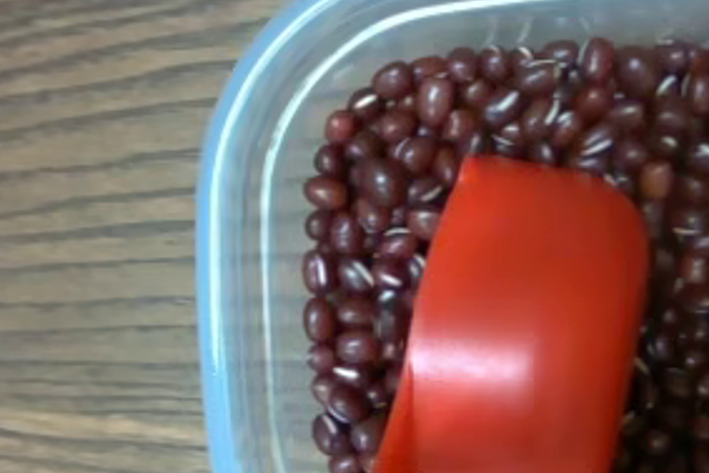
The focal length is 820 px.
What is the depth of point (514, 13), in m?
0.175
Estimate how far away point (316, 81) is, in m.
0.187
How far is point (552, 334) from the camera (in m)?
0.123
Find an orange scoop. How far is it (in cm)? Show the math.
Location: (499, 446)
Endpoints: (408, 337), (625, 397)
Size in the image = √((625 − 408)² + (397 − 337)²) = 225 px
Physical size ≈ 3.6 cm
Distance = focal length × physical size ÷ size in the image = 820 × 3.6 ÷ 225 = 13.1 cm
